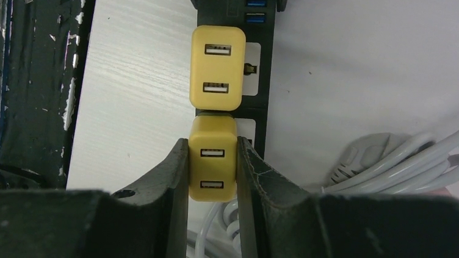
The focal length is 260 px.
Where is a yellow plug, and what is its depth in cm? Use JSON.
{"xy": [218, 43], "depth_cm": 12.3}
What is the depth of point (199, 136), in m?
0.131
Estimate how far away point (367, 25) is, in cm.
18.3
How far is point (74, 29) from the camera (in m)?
0.208
